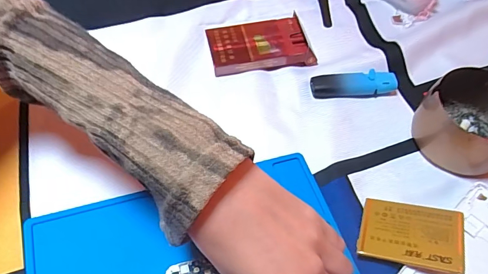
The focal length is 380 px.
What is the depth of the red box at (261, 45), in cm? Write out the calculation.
Edge pixels: (211, 56), (306, 38)
Real size ≈ 10.0 cm
Size in pixels = √((306 - 211)² + (56 - 38)²) = 97 px
Depth = focal length × real size / size in pixels = 380 × 10.0 / 97 = 39.2 cm
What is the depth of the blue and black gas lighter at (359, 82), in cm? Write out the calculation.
Edge pixels: (311, 90), (397, 81)
Real size ≈ 8.6 cm
Size in pixels = √((397 - 311)² + (90 - 81)²) = 86 px
Depth = focal length × real size / size in pixels = 380 × 8.6 / 86 = 38.0 cm
